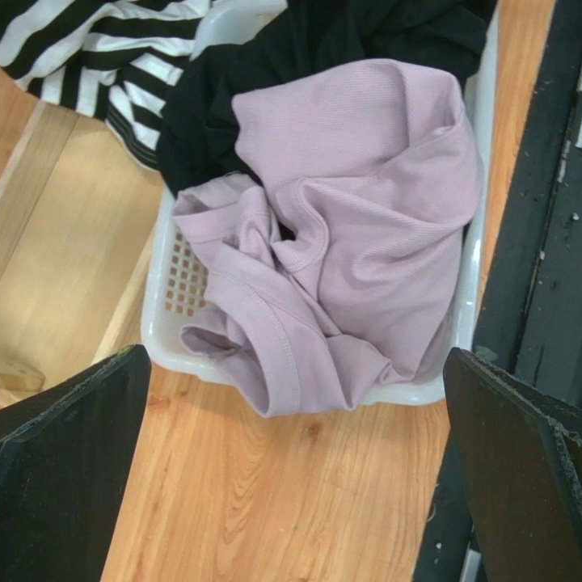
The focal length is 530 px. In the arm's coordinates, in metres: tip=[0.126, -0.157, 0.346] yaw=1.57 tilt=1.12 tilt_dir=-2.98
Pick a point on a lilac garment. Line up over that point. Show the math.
Lilac garment: at (318, 326)
Spot straight below the gripper: (402, 394)
Gap right in the picture: about -0.057 m
Gap up in the picture: about 0.049 m
Picture right, in the arm's axes = (cos(yaw), sin(yaw)) = (cos(1.57), sin(1.57)) = (0.001, 1.000)
Picture up, in the arm's axes = (-sin(yaw), cos(yaw)) = (-1.000, 0.001)
Move = gap right * picture right + gap up * picture up = -0.057 * (0.001, 1.000) + 0.049 * (-1.000, 0.001) = (-0.049, -0.057) m
Target = tip + move = (0.126, -0.157) + (-0.049, -0.057) = (0.077, -0.214) m
Distance to move = sqrt((-0.049)^2 + (-0.057)^2) = 0.075 m
Already lined up (within 0.02 m)? 0.075 >= 0.02, so no
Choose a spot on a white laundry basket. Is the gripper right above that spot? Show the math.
White laundry basket: at (175, 288)
Spot straight below the gripper: (402, 394)
Gap right in the picture: about -0.197 m
Gap up in the picture: about 0.092 m
Picture right, in the arm's axes = (cos(yaw), sin(yaw)) = (cos(1.57), sin(1.57)) = (0.001, 1.000)
Picture up, in the arm's axes = (-sin(yaw), cos(yaw)) = (-1.000, 0.001)
Move = gap right * picture right + gap up * picture up = -0.197 * (0.001, 1.000) + 0.092 * (-1.000, 0.001) = (-0.092, -0.197) m
Target = tip + move = (0.126, -0.157) + (-0.092, -0.197) = (0.034, -0.354) m
Distance to move = sqrt((-0.092)^2 + (-0.197)^2) = 0.217 m
Lined up (within 0.02 m)? 0.217 >= 0.02, so no
